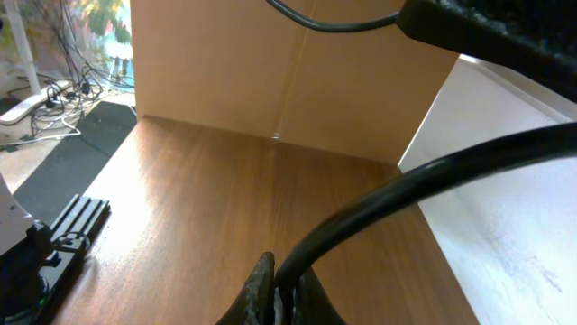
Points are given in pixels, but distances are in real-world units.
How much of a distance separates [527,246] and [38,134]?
234.6 centimetres

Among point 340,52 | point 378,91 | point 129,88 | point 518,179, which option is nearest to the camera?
point 518,179

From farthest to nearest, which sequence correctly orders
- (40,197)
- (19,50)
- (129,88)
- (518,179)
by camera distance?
(129,88) > (19,50) > (40,197) > (518,179)

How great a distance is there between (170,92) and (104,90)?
1916mm

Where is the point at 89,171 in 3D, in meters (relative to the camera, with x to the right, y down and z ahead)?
(-1.091, 0.051, 1.614)

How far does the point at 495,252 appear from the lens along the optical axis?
0.572 metres

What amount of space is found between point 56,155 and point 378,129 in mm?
1753

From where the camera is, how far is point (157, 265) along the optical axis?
50.2 centimetres

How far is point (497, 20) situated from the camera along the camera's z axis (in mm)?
70

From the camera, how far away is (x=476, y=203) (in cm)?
64.0

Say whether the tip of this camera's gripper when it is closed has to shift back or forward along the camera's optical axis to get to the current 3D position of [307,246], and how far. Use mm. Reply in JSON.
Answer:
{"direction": "back", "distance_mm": 21}

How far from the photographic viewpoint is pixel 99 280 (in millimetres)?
458

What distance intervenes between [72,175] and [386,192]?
189.7 cm

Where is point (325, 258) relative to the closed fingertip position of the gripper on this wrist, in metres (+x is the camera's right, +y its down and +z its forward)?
(0.083, 0.165, 0.511)

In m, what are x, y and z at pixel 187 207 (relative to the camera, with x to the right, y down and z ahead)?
(-0.207, 0.096, 0.617)

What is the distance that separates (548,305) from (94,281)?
724 millimetres

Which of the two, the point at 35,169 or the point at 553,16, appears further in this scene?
the point at 35,169

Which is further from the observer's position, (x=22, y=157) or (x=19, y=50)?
(x=19, y=50)

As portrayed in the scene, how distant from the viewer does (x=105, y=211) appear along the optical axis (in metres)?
0.550

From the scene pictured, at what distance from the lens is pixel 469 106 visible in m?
0.715

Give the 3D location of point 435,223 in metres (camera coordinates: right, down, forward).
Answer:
(0.386, 0.159, 0.754)

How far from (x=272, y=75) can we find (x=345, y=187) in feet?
1.188

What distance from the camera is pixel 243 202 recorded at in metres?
0.669

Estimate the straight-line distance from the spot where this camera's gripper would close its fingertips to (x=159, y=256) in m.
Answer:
0.493

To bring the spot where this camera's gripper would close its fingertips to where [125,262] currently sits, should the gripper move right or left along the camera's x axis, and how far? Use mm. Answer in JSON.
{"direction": "left", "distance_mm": 271}

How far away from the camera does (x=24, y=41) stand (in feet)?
6.368
